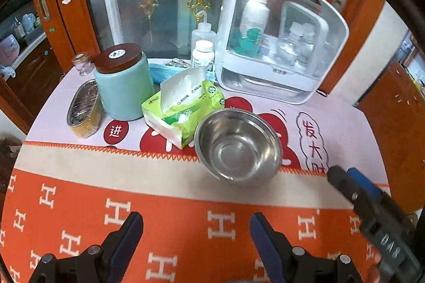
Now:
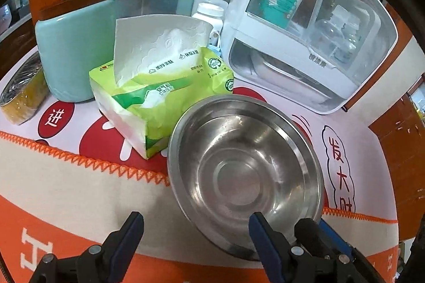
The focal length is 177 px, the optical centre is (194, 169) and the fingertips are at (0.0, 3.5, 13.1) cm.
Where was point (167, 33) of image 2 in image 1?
[183, 79]
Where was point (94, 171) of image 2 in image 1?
[152, 159]
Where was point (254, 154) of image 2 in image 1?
[240, 139]
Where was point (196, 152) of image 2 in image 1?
[208, 142]
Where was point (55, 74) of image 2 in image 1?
[114, 106]
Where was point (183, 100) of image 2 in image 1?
[197, 116]
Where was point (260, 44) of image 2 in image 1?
[239, 69]
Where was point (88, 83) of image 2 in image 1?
[140, 110]
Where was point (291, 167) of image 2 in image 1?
[261, 143]
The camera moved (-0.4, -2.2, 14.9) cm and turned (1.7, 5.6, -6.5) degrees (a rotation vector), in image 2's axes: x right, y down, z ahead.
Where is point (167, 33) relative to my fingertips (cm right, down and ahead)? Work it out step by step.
Same point in image 1: (183, 79)
Lens distortion: too large to triangulate
Estimated depth ≈ 12.6 cm
Right of the camera ≈ -2.4 cm
Down from the camera ≈ -12.5 cm
From the fingertips = (right, down, depth) - fingertips = (-2.4, -12.5, 12.6) - (0.0, 3.5, 13.1) = (-2.4, -16.0, -0.5) cm
Would the fingertips close on that exact spot? no
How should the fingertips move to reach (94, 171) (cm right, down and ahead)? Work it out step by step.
Same point in image 1: (152, 159)
Lens distortion: too large to triangulate
Estimated depth ≈ 15.6 cm
Right of the camera ≈ -9.9 cm
Down from the camera ≈ 0.2 cm
From the fingertips = (right, down, depth) - fingertips = (-9.9, 0.2, 15.6) - (0.0, 3.5, 13.1) = (-9.9, -3.3, 2.5) cm
Would the fingertips close on that exact spot? no
